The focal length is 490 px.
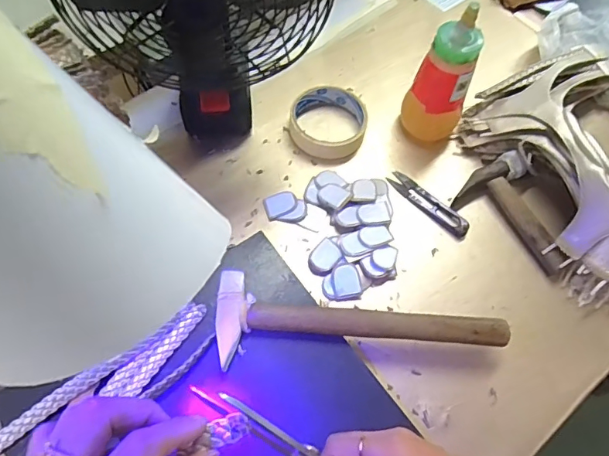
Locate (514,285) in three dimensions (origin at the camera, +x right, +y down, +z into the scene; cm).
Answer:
(20.7, 5.7, 47.9)

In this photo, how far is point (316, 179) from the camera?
51.9cm

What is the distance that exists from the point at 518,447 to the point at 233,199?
35.0cm

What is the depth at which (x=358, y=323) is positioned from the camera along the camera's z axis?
16.56 inches

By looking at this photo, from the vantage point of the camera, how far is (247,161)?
53.3cm

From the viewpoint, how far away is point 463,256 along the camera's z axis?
495mm

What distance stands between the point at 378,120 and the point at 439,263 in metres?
0.19

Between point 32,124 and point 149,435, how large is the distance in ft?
0.47

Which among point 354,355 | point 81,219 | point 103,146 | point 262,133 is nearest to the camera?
point 81,219

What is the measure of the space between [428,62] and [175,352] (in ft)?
1.19

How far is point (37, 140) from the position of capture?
12.2cm

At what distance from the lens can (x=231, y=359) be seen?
0.41 m

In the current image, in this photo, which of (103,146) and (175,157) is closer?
(103,146)

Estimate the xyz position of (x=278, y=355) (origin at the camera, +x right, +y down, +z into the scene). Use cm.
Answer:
(-2.2, 11.0, 41.7)

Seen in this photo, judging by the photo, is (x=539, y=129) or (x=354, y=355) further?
(x=539, y=129)

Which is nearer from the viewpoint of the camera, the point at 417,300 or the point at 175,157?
the point at 417,300

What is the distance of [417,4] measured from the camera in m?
0.67

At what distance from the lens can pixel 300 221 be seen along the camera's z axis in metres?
0.50

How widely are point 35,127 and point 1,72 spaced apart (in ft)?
0.05

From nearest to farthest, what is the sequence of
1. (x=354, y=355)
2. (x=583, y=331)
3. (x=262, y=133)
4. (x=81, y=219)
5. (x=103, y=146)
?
(x=81, y=219) < (x=103, y=146) < (x=354, y=355) < (x=583, y=331) < (x=262, y=133)

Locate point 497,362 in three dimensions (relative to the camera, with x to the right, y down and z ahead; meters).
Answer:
(0.178, 0.125, 0.450)

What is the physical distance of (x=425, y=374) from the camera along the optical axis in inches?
17.29
